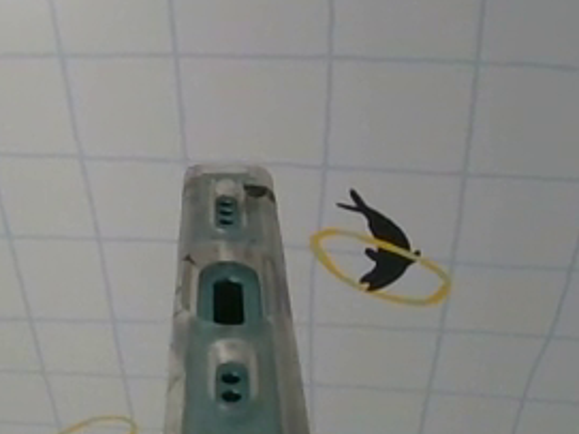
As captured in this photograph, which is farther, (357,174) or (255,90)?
(357,174)

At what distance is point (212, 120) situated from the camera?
0.539 metres

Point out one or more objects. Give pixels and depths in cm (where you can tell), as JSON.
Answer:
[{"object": "teal phone", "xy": [233, 403], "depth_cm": 7.7}, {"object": "clear phone case", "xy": [272, 338]}]

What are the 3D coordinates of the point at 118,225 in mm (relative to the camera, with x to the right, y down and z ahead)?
(-124, 6, 599)

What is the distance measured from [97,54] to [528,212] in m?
0.299

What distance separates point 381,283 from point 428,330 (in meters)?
0.060

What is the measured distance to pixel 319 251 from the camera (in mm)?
602

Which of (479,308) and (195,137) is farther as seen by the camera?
(479,308)

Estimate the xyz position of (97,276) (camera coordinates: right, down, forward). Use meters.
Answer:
(-0.148, 0.046, 0.633)

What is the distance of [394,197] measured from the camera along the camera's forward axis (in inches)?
22.32

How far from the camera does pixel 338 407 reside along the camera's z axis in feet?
2.323

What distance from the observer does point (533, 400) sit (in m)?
0.685

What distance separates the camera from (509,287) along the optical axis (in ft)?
2.001

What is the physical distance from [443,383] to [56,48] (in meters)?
0.396

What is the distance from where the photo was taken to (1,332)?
2.231 feet

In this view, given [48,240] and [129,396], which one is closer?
[48,240]

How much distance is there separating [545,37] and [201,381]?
45.3cm

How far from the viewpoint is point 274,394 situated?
0.255ft
